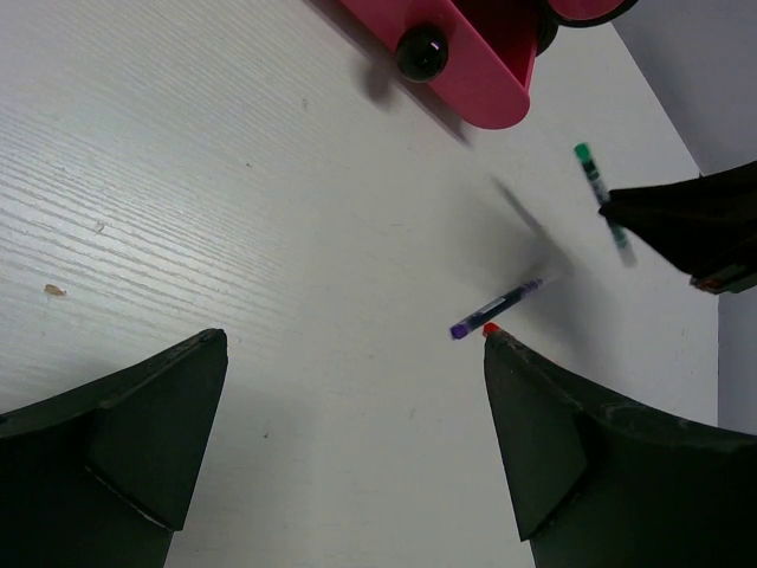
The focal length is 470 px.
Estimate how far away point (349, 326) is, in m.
0.26
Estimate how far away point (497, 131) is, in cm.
37.2
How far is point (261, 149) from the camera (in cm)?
23.5
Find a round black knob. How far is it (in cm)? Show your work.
Location: (421, 50)
Opposite edges: (396, 53), (447, 53)
Size in the image = 447 - 396 = 51 px
Physical size: about 2.9 cm
Depth = focal length * physical size / size in the image = 470 * 2.9 / 51 = 26.7 cm
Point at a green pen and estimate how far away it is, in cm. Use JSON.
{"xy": [600, 189], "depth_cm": 34.7}
